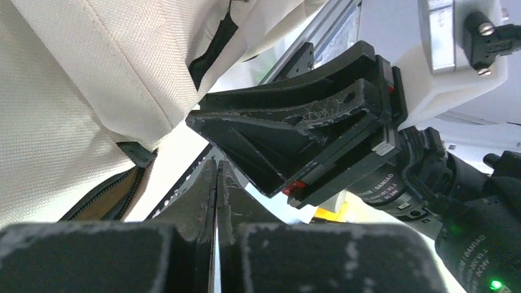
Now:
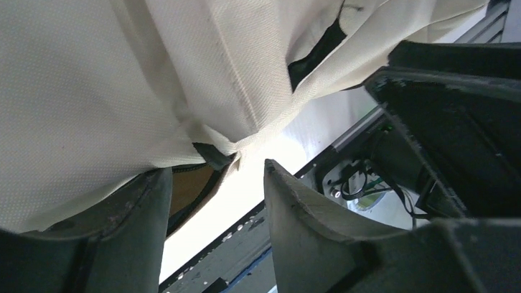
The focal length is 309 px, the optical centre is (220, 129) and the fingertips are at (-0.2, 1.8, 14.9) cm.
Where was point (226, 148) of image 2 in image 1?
[149, 145]
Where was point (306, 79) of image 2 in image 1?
[208, 72]
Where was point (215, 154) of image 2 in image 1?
[140, 151]
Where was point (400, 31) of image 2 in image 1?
[282, 11]
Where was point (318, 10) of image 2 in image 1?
[211, 4]
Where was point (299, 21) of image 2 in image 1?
[196, 18]
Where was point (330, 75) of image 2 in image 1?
[228, 59]
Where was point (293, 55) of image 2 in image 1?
[194, 53]
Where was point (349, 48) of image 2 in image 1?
[241, 35]
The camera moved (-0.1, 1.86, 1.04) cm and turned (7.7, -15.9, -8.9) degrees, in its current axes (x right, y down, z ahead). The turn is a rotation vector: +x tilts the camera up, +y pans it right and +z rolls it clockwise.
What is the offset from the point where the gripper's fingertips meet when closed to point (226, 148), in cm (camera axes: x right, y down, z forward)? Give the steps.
Same point in image 1: (149, 145)
Lens distortion: small
Without the rotation = (149, 145) rotated by (-7.7, 15.9, 8.9) degrees = (231, 182)
Shift in y = 182 - 148 = 34 px
Pixels from centre = 182 - 129 = 53 px
Depth = (focal length * move down - pixels from centre * move ahead) / shift = (309 * 1.86 - 53 * 1.04) / 34 = (574.74 - 55.12) / 34 = 519.62 / 34 = 15.3 cm
Right of the camera = (x - centre x) * depth / focal length = (226 - 220) * 15.3 / 309 = 0.3 cm
Down from the camera = (y - centre y) * depth / focal length = (148 - 129) * 15.3 / 309 = 0.9 cm
From the fingertips = (right, down, depth) - fingertips = (0.3, 0.9, 15.3) - (-0.2, 1.8, 14.9) = (0.5, -0.9, 0.4) cm
Is that point where the fingertips would close? maybe
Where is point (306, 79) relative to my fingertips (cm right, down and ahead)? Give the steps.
Same point in image 1: (208, 72)
Lens distortion: small
Without the rotation = (208, 72) rotated by (-7.7, 15.9, 8.9) degrees = (300, 119)
Shift in y = 119 - 79 = 40 px
Pixels from centre = 119 - 129 = -10 px
Depth = (focal length * move down - pixels from centre * move ahead) / shift = (309 * 1.86 - (-10) * 1.04) / 40 = (574.74 - (-10.4)) / 40 = 585.14 / 40 = 14.6 cm
Right of the camera = (x - centre x) * depth / focal length = (306 - 220) * 14.6 / 309 = 4.1 cm
Down from the camera = (y - centre y) * depth / focal length = (79 - 129) * 14.6 / 309 = -2.4 cm
From the fingertips = (right, down, depth) - fingertips = (4.1, -2.4, 14.6) - (-0.2, 1.8, 14.9) = (4.3, -4.2, -0.3) cm
Is that point where the fingertips would close? no
